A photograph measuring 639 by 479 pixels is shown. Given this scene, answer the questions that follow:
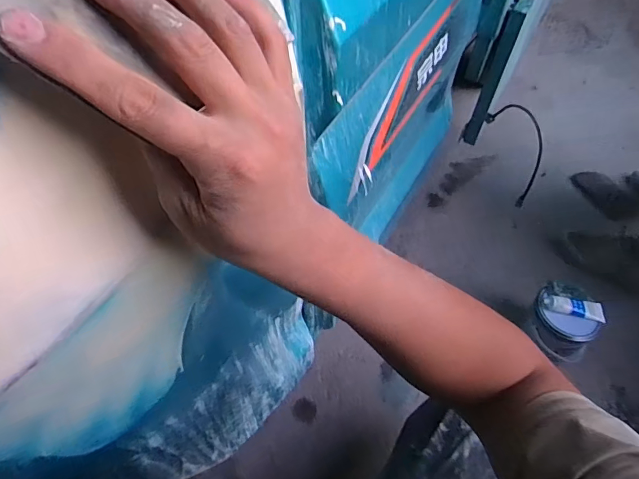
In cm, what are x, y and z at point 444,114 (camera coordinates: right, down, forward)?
(30.8, -31.0, 106.9)

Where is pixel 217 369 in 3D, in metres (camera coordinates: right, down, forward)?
(-0.104, 0.135, 0.468)

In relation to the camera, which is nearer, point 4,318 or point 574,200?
point 4,318

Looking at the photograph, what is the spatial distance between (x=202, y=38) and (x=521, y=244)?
56.96 inches

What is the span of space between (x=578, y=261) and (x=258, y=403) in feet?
4.033

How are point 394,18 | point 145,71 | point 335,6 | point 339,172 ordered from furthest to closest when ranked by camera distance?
point 339,172 > point 394,18 > point 335,6 > point 145,71

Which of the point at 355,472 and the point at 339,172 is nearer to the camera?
the point at 339,172

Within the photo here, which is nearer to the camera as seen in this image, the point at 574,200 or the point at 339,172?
the point at 339,172

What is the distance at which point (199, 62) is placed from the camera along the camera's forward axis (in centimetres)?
19.2

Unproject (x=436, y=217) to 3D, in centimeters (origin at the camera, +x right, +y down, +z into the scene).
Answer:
(39.3, -7.5, 145.7)

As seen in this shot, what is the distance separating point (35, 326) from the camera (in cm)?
25.7

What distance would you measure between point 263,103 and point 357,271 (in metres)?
0.119

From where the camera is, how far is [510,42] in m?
1.135

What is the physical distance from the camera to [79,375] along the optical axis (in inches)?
11.90

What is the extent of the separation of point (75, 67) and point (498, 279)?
131.6 cm

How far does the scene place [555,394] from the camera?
0.335 meters

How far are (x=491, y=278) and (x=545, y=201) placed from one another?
427mm

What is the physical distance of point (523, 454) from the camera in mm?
317

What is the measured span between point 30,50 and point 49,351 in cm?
17.7

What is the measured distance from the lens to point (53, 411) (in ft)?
0.991

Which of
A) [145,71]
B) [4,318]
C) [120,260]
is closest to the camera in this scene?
[145,71]

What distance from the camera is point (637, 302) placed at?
4.523ft

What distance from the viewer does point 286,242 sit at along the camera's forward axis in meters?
0.253
